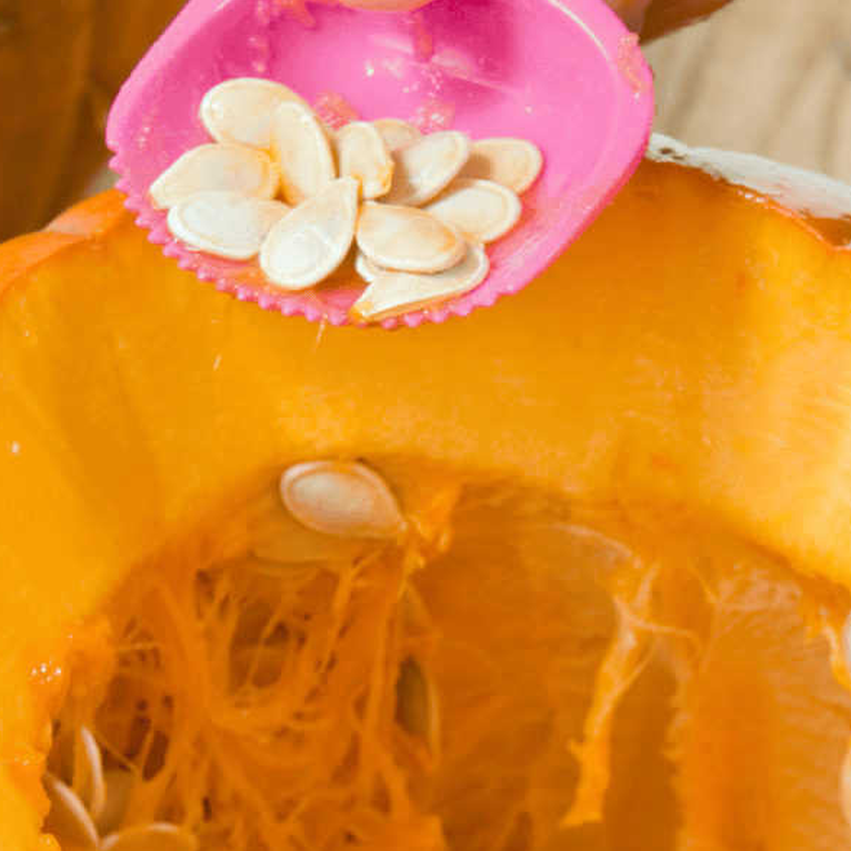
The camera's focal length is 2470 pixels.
From the lens, the cut edge of pumpkin is about 38.7 centimeters away.
The real-world distance between the cut edge of pumpkin at [567, 418] and the surface at [793, 545] is approximately 4.1 centimeters.
The camera is separated from the pumpkin seed at [421, 287] by 34.1 centimeters.
